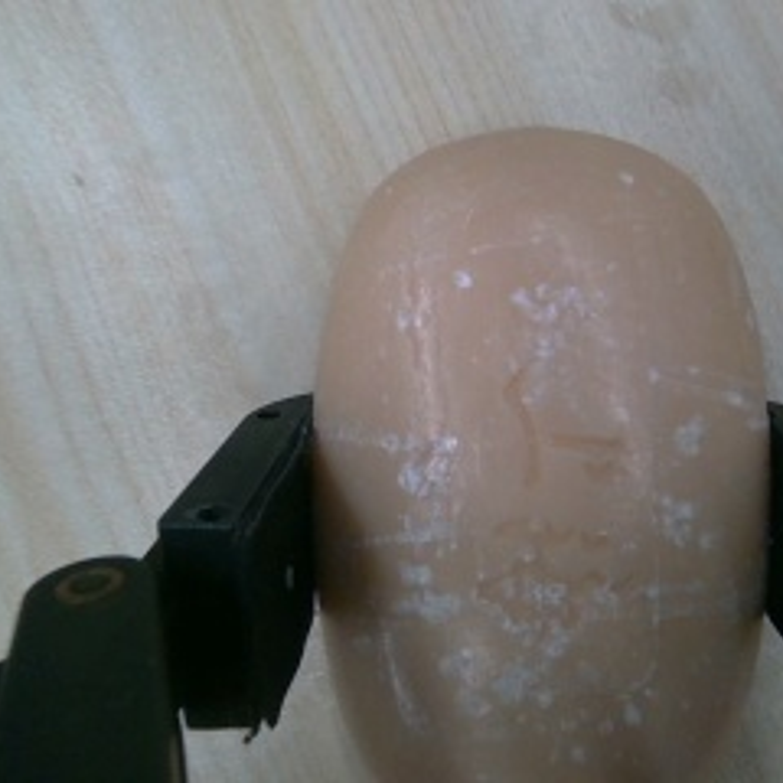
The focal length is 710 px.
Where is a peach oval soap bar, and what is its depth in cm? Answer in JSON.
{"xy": [543, 461], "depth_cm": 7.0}
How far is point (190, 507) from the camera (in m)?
0.067
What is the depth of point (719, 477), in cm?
7.4
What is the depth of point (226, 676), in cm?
6.7
